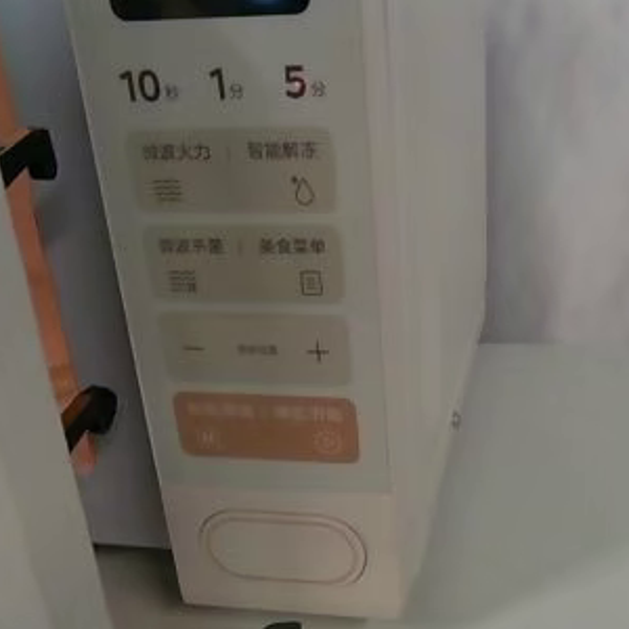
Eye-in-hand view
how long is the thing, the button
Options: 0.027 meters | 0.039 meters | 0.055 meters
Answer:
0.055 meters
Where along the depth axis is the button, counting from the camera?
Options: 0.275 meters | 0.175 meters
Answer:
0.275 meters
